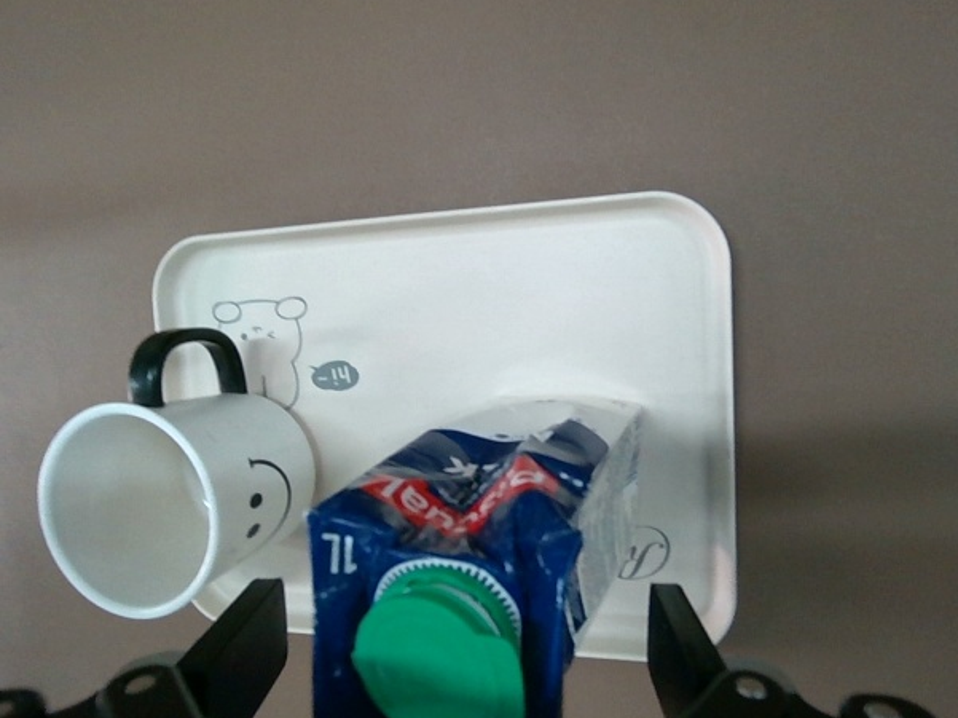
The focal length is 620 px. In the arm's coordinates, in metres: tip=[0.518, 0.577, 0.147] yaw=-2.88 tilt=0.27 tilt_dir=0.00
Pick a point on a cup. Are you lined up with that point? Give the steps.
Cup: at (161, 492)
Where the gripper would land: (473, 599)
Gap right in the image: about -0.221 m
Gap up in the image: about -0.010 m (measured in the arm's xy plane; from this camera angle, the point appears above the landing spot)
Image right, in the arm's axes = (cos(yaw), sin(yaw)) = (cos(-2.88), sin(-2.88)) = (-0.966, -0.259)
Image up, in the arm's axes = (-sin(yaw), cos(yaw)) = (0.259, -0.966)
Move = gap right * image right + gap up * image up = -0.221 * (-0.966, -0.259) + (-0.010) * (0.259, -0.966) = (0.211, 0.067) m
Target = tip + move = (0.518, 0.577) + (0.211, 0.067) = (0.729, 0.644) m
Distance to move = sqrt(0.211^2 + 0.067^2) = 0.221 m
Lined up (within 0.02 m)? 0.221 >= 0.02, so no
